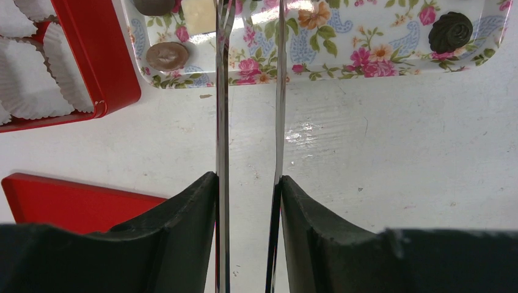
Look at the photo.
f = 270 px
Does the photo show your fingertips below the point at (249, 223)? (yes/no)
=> no
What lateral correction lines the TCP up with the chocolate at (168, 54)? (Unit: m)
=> 0.07 m left
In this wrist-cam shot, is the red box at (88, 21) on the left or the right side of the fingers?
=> left
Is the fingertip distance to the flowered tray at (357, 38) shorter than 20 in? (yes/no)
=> yes
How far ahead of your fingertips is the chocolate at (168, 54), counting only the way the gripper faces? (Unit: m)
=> 0.13 m
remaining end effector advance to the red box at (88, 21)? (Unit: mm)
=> 127 mm
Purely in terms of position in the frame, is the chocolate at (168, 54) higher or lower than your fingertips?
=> higher
